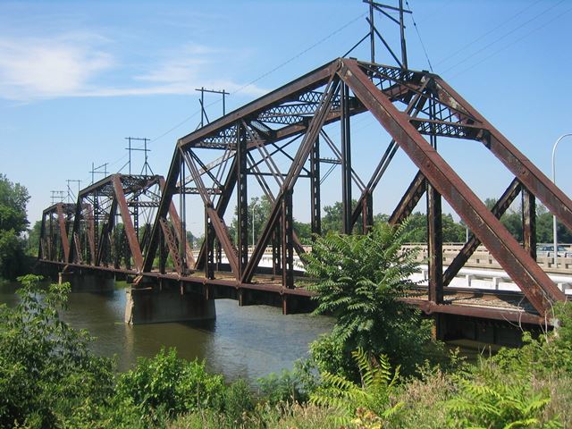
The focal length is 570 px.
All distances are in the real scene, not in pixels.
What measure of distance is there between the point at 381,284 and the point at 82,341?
6.09m

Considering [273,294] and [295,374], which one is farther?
[273,294]

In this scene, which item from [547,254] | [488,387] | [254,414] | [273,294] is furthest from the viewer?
[547,254]

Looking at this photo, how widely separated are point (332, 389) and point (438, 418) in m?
1.53

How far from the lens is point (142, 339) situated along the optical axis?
2964 centimetres

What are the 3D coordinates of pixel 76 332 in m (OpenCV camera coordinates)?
(-4.04, 2.28, 10.93)

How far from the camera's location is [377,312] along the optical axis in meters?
11.2

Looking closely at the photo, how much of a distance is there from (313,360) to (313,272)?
7.56ft

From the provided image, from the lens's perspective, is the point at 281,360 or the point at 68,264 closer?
the point at 281,360

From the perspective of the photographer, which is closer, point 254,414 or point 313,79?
point 254,414

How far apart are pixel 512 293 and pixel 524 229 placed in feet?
5.80

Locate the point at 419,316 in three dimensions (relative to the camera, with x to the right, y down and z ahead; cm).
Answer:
(289, 221, 1225)

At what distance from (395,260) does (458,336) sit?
2943 millimetres

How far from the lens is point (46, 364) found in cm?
983

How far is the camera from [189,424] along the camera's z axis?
8.00 m

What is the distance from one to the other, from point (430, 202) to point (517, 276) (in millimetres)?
3044

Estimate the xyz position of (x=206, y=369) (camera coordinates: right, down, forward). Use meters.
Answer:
(-3.09, 5.98, 21.86)

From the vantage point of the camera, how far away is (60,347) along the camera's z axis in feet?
37.4

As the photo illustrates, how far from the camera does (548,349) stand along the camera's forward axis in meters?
9.20

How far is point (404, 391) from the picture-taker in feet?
25.8

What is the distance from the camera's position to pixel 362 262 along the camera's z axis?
11.5 m

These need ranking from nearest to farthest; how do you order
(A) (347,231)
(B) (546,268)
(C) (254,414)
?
(C) (254,414), (A) (347,231), (B) (546,268)

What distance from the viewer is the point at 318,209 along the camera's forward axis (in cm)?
2181
